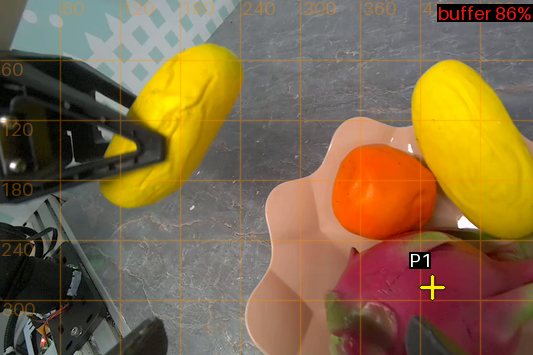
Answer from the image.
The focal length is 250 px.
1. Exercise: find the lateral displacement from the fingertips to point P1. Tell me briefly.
Probably 7.8 centimeters right.
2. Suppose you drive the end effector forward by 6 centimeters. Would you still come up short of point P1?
no
